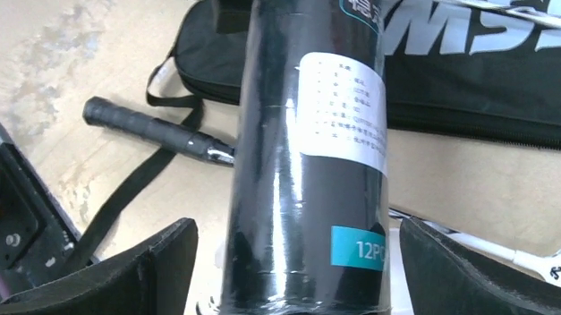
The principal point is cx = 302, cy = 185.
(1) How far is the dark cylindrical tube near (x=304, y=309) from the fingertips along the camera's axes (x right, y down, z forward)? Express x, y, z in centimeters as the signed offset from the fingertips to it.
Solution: (0.2, 2.3, -3.0)
